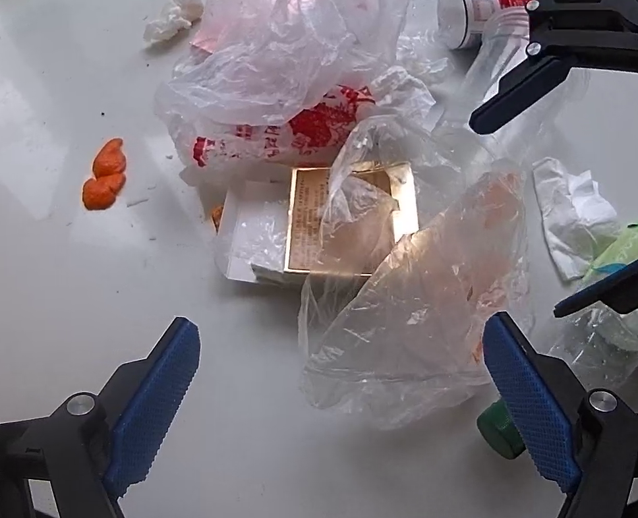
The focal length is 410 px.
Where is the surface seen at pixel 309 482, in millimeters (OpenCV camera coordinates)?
(-7, 127, 205)

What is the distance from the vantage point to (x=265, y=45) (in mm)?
230

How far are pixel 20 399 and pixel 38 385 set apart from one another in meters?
0.022

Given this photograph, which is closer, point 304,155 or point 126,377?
point 126,377

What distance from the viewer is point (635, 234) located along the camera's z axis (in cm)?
20.5

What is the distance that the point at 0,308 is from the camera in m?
0.243

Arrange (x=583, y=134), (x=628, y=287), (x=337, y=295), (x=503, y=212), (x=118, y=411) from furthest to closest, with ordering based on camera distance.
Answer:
(x=583, y=134), (x=337, y=295), (x=503, y=212), (x=628, y=287), (x=118, y=411)

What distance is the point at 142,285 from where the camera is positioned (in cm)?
25.0

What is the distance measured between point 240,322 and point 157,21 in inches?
11.43

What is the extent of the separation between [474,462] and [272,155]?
0.225m

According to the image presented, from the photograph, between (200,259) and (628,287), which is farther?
(200,259)

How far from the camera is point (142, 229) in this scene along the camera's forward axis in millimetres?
265

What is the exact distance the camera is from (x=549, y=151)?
282 mm

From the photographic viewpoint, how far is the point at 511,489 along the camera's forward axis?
0.195 metres

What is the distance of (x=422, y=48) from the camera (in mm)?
327

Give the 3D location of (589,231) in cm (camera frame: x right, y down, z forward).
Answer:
(18.5, -1.4, 23.3)

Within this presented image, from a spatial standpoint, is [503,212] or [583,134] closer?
[503,212]

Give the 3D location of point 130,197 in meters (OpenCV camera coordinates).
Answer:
(-0.140, -0.042, 0.274)

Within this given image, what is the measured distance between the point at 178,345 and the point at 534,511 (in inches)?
9.08

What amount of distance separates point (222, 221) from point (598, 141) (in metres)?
0.319

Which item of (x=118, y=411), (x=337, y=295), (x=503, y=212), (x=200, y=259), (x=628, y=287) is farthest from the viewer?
(x=200, y=259)

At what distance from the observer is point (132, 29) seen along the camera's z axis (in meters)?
0.351

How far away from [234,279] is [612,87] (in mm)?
407
